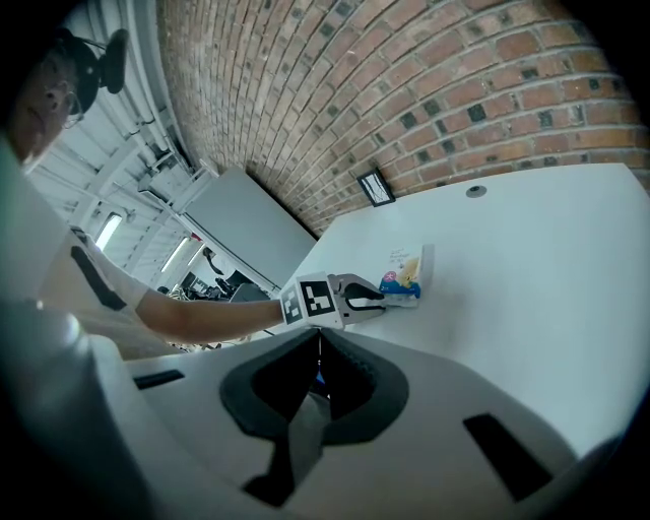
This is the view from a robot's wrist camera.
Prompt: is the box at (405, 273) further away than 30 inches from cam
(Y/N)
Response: N

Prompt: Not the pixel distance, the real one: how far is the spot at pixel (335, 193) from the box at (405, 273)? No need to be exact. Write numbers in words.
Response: Twenty-four inches

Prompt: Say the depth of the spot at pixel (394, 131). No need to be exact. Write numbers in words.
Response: Fifteen inches

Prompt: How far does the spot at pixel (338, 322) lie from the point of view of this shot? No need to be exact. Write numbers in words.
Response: Eight inches

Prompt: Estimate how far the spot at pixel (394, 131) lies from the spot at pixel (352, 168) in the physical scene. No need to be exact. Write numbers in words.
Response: Nine inches

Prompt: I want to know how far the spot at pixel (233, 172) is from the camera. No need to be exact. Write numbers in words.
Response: Thirty-seven inches

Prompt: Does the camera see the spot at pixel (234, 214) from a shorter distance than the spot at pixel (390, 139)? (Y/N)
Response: N

